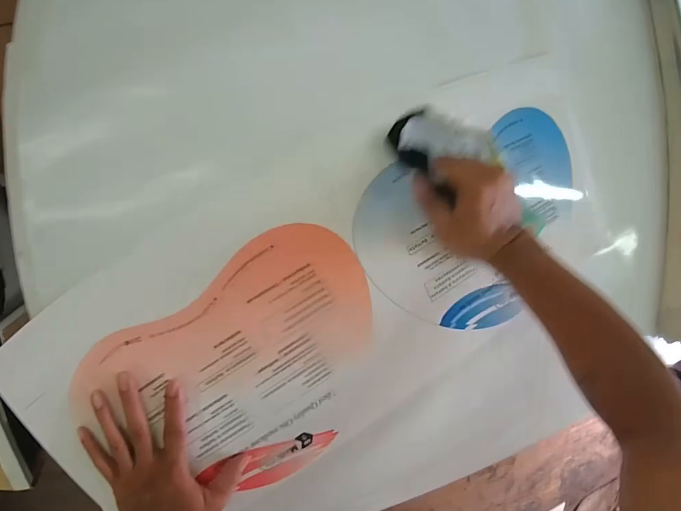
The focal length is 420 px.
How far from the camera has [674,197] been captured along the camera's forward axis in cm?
54.3

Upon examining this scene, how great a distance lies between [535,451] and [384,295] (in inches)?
64.33

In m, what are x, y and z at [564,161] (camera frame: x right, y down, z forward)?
(0.269, -0.125, 0.452)

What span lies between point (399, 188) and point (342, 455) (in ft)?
0.908

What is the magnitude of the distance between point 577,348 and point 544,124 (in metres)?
0.282

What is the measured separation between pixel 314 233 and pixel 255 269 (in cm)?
6.0

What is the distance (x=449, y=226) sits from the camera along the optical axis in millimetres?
368

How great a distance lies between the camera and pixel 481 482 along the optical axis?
1512 millimetres

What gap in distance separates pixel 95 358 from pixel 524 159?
47.6 centimetres

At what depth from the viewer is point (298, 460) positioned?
0.383 metres

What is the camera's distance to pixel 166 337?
328mm

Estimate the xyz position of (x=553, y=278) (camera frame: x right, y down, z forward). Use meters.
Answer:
(0.184, 0.015, 0.328)

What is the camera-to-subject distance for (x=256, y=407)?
14.31 inches

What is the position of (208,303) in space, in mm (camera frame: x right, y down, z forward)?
(-111, 37, 336)

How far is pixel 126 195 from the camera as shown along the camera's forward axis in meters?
0.297

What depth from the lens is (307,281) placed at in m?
0.368

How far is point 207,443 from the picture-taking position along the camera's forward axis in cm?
35.1

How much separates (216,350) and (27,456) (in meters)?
0.345
